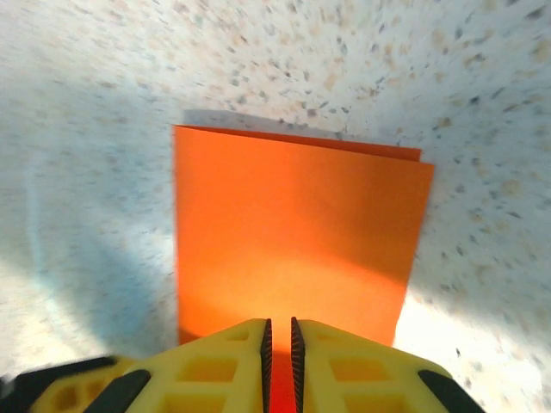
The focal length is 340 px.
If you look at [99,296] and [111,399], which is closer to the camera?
[111,399]

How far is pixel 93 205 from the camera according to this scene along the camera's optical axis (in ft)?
0.603

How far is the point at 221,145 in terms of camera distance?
0.127 m

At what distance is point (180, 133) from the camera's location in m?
0.135

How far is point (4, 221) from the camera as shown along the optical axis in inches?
9.48

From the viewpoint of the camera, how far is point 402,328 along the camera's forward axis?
0.365 feet

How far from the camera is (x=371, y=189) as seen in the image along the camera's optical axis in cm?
10.6

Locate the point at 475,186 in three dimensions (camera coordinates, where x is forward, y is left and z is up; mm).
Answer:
(94, -56, 7)

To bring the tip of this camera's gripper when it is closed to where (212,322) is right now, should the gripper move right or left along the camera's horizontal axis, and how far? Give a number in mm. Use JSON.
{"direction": "left", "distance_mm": 31}

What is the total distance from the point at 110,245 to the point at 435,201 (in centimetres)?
16.2

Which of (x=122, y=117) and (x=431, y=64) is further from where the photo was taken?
(x=122, y=117)

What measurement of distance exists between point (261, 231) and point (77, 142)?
12.4 centimetres

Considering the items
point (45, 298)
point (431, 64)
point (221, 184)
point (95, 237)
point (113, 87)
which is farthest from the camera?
point (45, 298)

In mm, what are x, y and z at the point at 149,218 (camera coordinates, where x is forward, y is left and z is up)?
(163, 62, -4)

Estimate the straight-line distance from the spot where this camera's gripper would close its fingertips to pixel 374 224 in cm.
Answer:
4.5

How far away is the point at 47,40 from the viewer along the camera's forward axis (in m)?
0.178

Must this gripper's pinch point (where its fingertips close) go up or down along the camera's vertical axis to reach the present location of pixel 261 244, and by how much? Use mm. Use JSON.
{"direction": "up", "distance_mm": 21}

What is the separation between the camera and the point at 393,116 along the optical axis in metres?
0.101

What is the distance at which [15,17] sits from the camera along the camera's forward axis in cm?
18.8

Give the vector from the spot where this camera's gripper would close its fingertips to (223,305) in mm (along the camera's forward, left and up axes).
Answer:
(54, 25, -7)

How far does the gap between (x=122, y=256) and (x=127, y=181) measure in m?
0.042

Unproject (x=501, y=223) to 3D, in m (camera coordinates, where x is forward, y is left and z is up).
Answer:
(0.092, -0.062, -0.004)

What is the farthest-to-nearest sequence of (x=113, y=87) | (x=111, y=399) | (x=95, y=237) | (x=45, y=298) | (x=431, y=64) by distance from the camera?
(x=45, y=298), (x=95, y=237), (x=113, y=87), (x=431, y=64), (x=111, y=399)

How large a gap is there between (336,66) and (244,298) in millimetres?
95

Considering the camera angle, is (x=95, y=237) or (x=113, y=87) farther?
(x=95, y=237)

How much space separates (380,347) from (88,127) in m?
0.174
